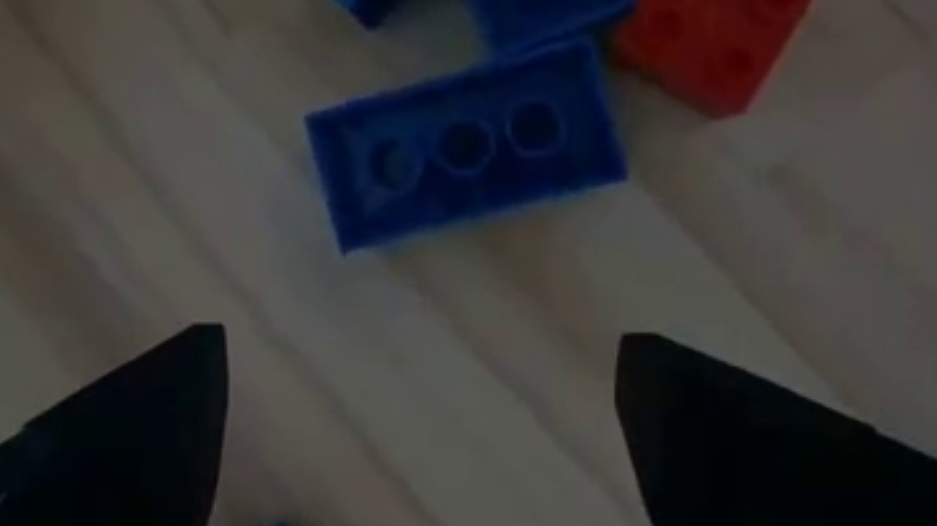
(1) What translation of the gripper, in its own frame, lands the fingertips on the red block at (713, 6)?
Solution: 2.5 inches to the right; 1.4 inches up; 3.2 inches forward
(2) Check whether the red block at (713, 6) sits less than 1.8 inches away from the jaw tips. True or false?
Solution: false
